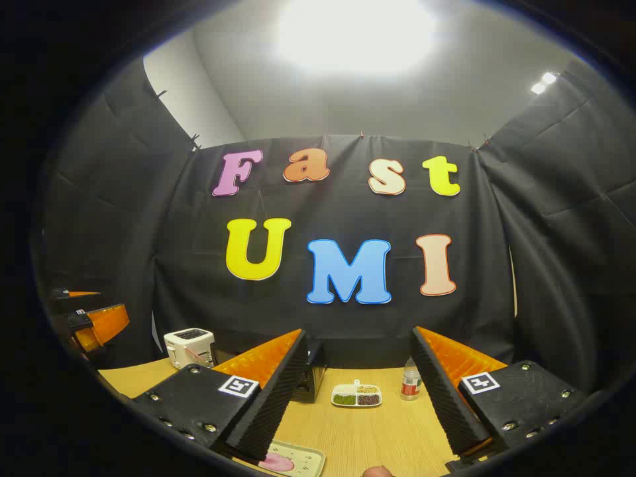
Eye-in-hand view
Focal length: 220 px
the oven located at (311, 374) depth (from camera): 1.6 ft
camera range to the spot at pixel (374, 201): 3.1 ft
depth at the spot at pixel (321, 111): 7.3 ft
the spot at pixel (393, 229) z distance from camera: 2.9 ft
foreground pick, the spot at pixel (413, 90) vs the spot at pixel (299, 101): the spot at pixel (413, 90)
